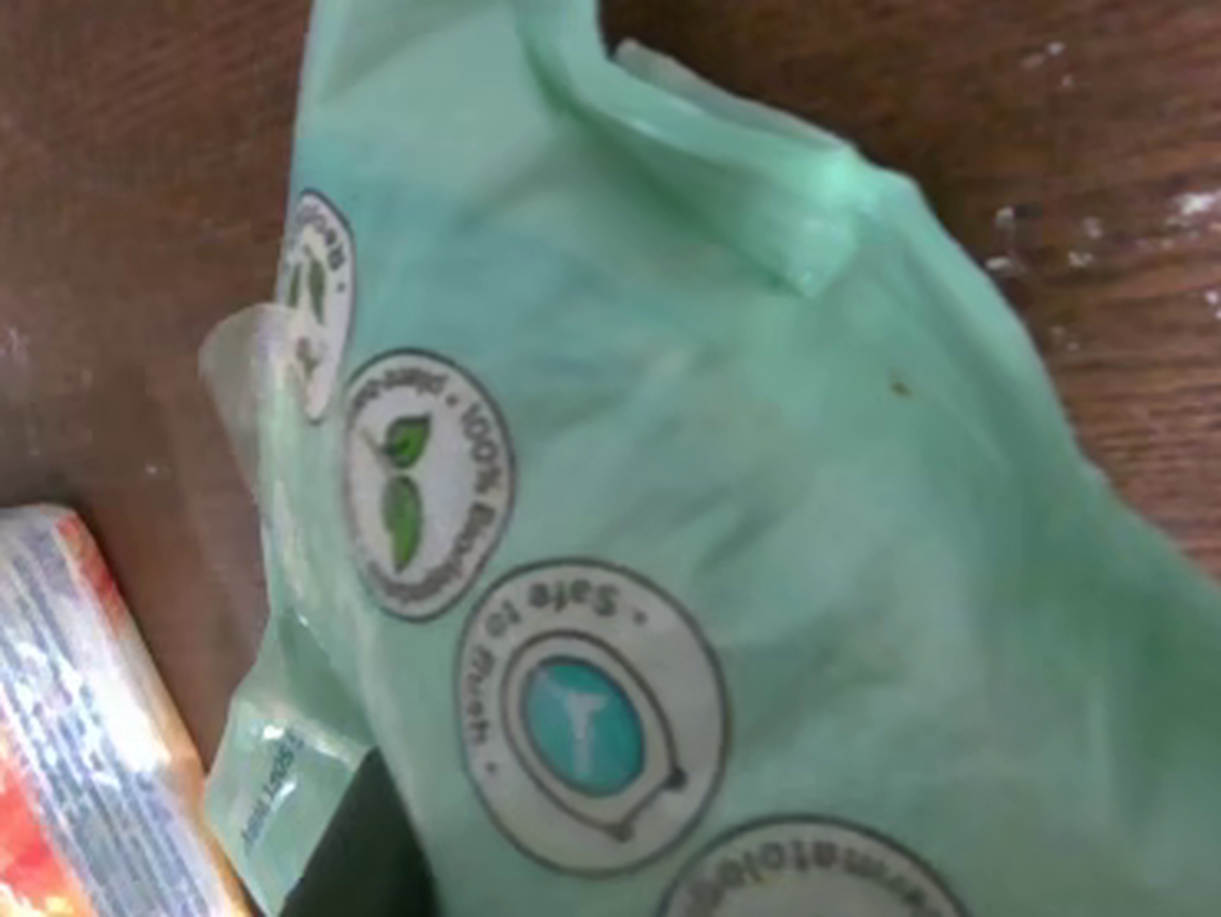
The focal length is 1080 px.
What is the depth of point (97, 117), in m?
0.13
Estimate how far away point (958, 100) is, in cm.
7.5
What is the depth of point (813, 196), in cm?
6.8
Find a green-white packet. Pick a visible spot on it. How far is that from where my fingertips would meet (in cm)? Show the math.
Where the fingertips would meet: pixel (503, 805), depth ≈ 9.5 cm
Green-white packet: pixel (849, 740), depth ≈ 6.0 cm
Forward = object depth − fingertip depth = 6.0 − 9.5 = -3.5 cm
Right of the fingertips ≈ 2.0 cm
Down from the fingertips ≈ -1.6 cm
Straight-line distance = √(forward² + right² + down²) = √((-3.5)² + 2.0² + (-1.6)²) = 4.3 cm
